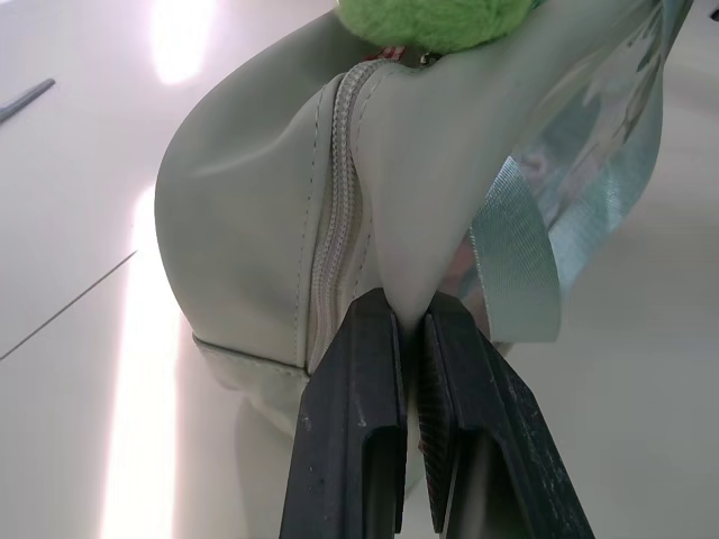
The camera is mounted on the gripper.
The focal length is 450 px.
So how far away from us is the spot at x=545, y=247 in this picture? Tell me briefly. 11.3 cm from the camera.
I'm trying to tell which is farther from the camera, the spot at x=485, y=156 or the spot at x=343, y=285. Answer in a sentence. My answer is the spot at x=343, y=285.
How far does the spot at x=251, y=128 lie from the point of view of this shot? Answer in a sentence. It's roughly 10.9 cm from the lens.
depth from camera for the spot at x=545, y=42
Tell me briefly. About 9.6 cm from the camera.
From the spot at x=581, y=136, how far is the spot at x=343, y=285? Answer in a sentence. It's about 11.7 cm.
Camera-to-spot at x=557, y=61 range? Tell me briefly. Roughly 9.9 cm.
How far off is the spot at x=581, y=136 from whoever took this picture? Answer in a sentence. The depth is 16.5 cm.
